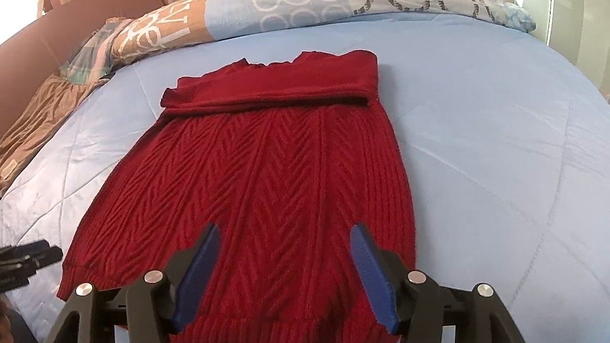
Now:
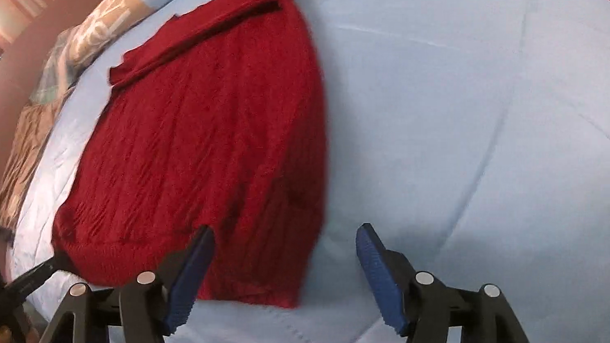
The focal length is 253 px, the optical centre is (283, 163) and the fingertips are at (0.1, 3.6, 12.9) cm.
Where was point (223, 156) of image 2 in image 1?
[315, 257]
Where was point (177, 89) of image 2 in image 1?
[250, 152]
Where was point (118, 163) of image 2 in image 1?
[167, 205]
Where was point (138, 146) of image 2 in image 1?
[197, 198]
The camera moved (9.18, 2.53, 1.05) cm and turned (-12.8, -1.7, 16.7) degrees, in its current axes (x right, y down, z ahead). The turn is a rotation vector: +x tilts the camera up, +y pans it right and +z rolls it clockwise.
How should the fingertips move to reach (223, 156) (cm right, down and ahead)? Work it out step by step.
Match in image 1: (315, 257)
Lens distortion: small
Corrected for the turn = (315, 257) rotated by (12.8, 1.7, -16.7) degrees = (337, 184)
Shift in x = 337 - 223 = 114 px
Pixels from centre = 337 - 283 = 54 px
Depth = (focal length * move right - pixels from centre * move ahead) / shift = (253 * 9.18 - 54 * 1.05) / 114 = (2322.54 - 56.7) / 114 = 2265.84 / 114 = 19.9 cm
Right of the camera = (x - centre x) * depth / focal length = (223 - 283) * 19.9 / 253 = -4.7 cm
Down from the camera = (y - centre y) * depth / focal length = (156 - 163) * 19.9 / 253 = -0.6 cm
From the fingertips = (right, down, depth) - fingertips = (-4.7, -0.6, 19.9) - (0.1, 3.6, 12.9) = (-4.8, -4.2, 7.0) cm
Between the fingers? no
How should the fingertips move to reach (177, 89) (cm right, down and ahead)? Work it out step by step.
Match in image 1: (250, 152)
Lens distortion: too large to triangulate
Depth by eye: about 29.1 cm
Right of the camera: about -13.4 cm
Down from the camera: about -9.5 cm
From the fingertips = (right, down, depth) - fingertips = (-13.4, -9.5, 29.1) - (0.1, 3.6, 12.9) = (-13.5, -13.1, 16.2) cm
Between the fingers? no
